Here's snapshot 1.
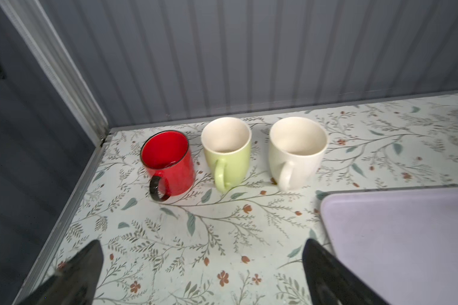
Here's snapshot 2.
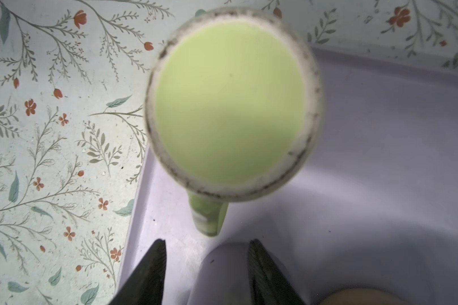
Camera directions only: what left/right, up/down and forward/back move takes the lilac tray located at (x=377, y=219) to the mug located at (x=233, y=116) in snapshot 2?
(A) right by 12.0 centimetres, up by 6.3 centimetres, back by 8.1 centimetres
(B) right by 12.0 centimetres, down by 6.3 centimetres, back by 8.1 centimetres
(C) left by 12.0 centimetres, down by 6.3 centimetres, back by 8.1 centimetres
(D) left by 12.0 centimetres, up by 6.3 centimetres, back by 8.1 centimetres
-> (D)
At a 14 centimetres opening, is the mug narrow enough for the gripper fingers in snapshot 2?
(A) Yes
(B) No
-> (A)
